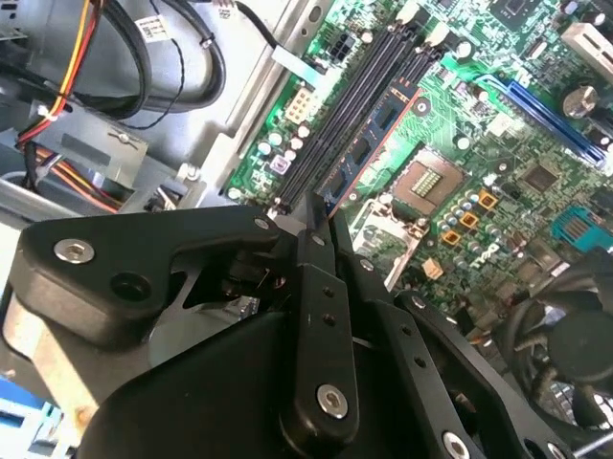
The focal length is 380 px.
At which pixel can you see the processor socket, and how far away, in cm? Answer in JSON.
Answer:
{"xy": [426, 183], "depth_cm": 26.7}

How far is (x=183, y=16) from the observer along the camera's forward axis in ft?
0.689

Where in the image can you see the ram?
[369, 143]

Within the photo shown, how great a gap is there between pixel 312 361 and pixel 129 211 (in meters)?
0.173

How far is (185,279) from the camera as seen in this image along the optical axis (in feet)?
0.306

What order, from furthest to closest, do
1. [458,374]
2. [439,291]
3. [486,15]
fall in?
[439,291] > [486,15] > [458,374]

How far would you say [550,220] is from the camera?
284mm

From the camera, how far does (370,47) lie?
8.67 inches

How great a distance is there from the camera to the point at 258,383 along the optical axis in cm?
6.8

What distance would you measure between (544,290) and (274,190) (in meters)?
0.197

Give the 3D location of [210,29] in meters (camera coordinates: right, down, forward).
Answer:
(-0.058, -0.122, 0.228)

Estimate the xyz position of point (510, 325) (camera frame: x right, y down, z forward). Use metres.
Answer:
(0.143, 0.068, 0.264)

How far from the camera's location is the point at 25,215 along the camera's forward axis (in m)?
0.166

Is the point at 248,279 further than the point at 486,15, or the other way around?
the point at 486,15

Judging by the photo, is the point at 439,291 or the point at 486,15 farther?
the point at 439,291

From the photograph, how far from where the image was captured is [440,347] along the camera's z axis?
0.337ft

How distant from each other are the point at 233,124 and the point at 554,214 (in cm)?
24.5

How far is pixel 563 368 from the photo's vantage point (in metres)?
0.220

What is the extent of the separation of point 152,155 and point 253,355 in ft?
0.760
